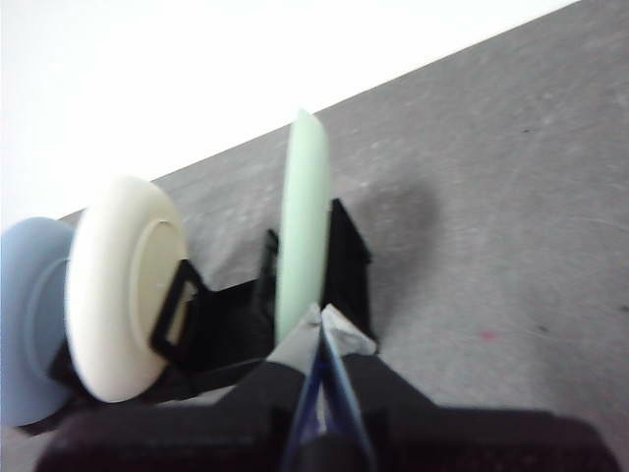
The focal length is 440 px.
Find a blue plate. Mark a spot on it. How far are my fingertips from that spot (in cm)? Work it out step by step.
Where the fingertips would meet: at (321, 320), depth ~ 13.4 cm
Blue plate: at (35, 245), depth ~ 39.2 cm
Forward = object depth - fingertip depth = 39.2 - 13.4 = 25.8 cm
Right of the fingertips ~ -25.2 cm
Down from the fingertips ~ -1.6 cm
Straight-line distance = sqrt(forward**2 + right**2 + down**2) = sqrt(25.8**2 + (-25.2)**2 + (-1.6)**2) = 36.1 cm
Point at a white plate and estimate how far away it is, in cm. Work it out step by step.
Location: (128, 251)
Edge pixels: (99, 398), (143, 180)
Size in the image = sqrt((143 - 99)**2 + (398 - 180)**2) = 222 px
Real size ~ 17.7 cm
Distance from the camera = focal length * real size / size in the image = 440 * 17.7 / 222 = 35.1 cm
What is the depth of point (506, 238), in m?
0.38
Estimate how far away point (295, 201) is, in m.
0.27
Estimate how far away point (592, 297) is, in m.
0.31
